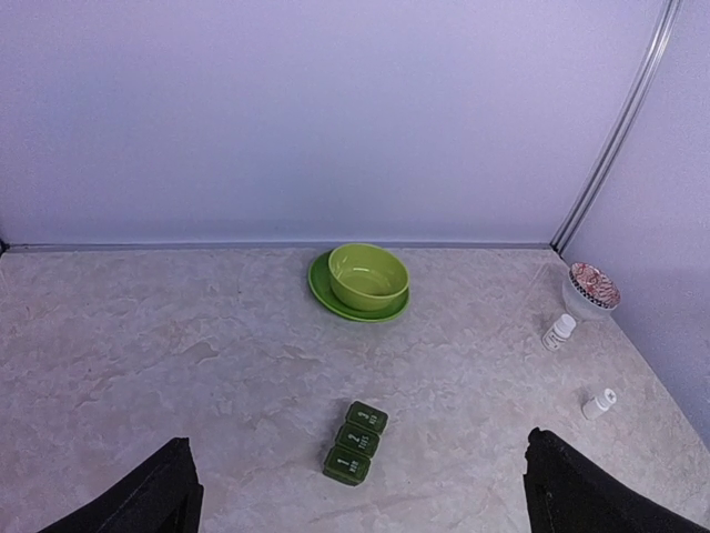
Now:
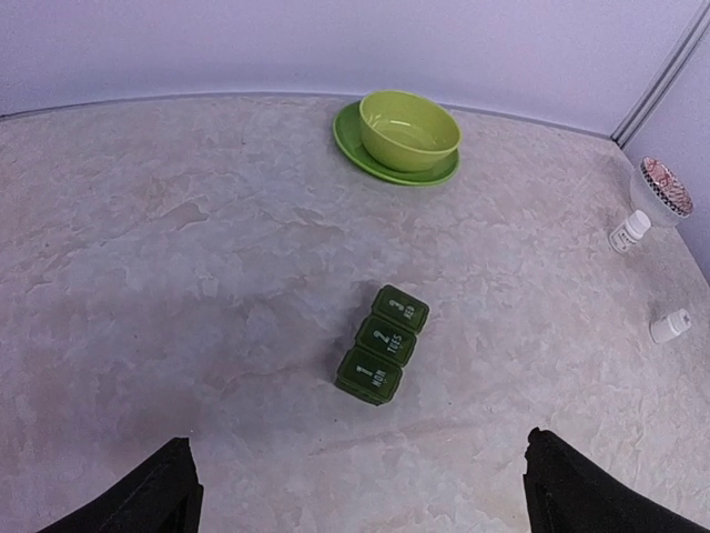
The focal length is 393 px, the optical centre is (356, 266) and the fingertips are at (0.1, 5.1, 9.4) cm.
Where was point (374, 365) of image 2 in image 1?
[350, 458]
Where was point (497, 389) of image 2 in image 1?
[446, 470]
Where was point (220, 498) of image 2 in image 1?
out of view
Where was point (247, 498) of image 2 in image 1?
out of view
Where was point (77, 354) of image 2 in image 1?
[126, 456]
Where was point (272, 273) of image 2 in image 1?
[271, 396]
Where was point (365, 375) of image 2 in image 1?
[344, 465]
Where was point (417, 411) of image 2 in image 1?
[384, 489]
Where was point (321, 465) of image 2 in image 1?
[316, 529]
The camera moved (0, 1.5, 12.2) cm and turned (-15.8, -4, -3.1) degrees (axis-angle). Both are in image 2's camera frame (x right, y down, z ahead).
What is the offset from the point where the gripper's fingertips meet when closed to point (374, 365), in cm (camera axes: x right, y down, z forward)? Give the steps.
In image 1: (350, 458)
Lens distortion: too large to triangulate
Depth ≈ 26.3 cm
Right of the camera = (x - centre x) × depth / focal length = (374 - 356) × 26.3 / 393 = 1.2 cm
Down from the camera = (y - centre y) × depth / focal length = (365 - 266) × 26.3 / 393 = 6.6 cm
Offset = (right, down, depth) - fingertips = (1.2, 6.6, 26.3) - (0.1, 5.1, 9.4) = (1.1, 1.5, 16.9) cm
If I closed now, would that point be between the fingertips? no
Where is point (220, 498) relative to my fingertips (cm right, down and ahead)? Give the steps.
In image 1: out of view, so can't triangulate
Depth ≈ 21.1 cm
Right of the camera ≈ -8.7 cm
Down from the camera ≈ 14.8 cm
Offset = (right, down, depth) - fingertips = (-8.7, 14.8, 21.1) - (0.1, 5.1, 9.4) = (-8.8, 9.7, 11.7) cm
If I closed now, would that point be between the fingertips? no
